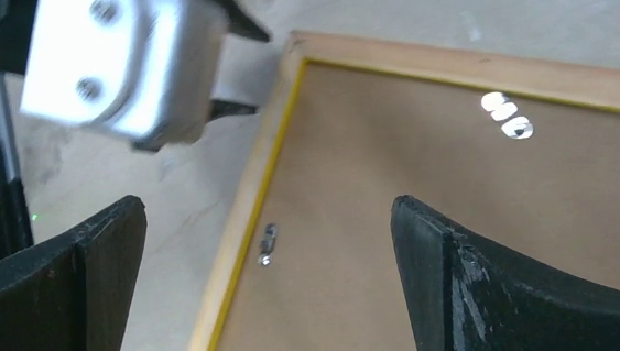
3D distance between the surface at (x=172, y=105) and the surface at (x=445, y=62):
15.9 cm
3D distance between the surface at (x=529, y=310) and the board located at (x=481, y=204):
14.6 cm
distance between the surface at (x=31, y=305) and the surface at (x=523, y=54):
21.4 cm
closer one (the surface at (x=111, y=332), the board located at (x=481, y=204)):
The surface at (x=111, y=332)
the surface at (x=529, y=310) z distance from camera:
7.4 cm
